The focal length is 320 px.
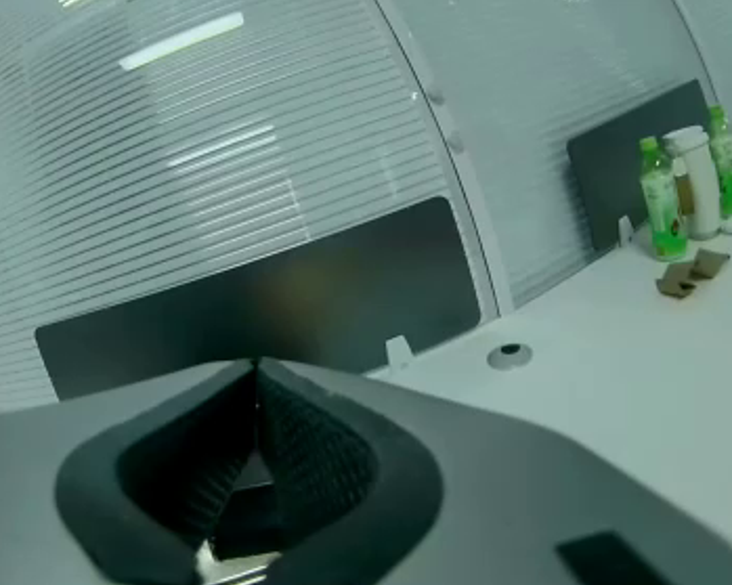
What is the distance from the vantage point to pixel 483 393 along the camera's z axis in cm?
45.0

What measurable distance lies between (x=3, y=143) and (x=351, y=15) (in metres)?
0.795

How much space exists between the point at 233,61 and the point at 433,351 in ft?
2.049

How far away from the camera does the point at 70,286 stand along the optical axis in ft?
1.402

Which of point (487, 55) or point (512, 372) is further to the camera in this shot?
point (487, 55)

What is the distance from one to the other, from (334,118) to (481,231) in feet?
1.081

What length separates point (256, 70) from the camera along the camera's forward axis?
442 mm

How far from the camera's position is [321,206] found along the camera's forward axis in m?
0.518

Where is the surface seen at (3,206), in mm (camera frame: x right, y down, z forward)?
(-718, -129, 350)

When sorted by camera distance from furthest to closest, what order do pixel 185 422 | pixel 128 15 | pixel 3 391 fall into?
pixel 3 391
pixel 128 15
pixel 185 422

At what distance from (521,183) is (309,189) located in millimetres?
410

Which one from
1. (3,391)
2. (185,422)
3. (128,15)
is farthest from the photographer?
(3,391)

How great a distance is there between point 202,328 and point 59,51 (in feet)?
2.179

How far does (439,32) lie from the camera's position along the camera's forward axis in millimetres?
508

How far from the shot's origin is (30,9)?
251 millimetres

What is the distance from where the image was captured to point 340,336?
0.537m

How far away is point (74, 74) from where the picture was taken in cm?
33.9

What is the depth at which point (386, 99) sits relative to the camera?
1.674ft

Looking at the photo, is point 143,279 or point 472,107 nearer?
point 143,279

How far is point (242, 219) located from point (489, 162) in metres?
0.465

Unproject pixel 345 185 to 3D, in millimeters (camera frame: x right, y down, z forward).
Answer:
(-30, -178, 521)

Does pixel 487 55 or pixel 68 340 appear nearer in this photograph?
pixel 68 340

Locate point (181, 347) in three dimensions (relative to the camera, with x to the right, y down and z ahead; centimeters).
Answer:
(-29.5, 10.5, 47.5)
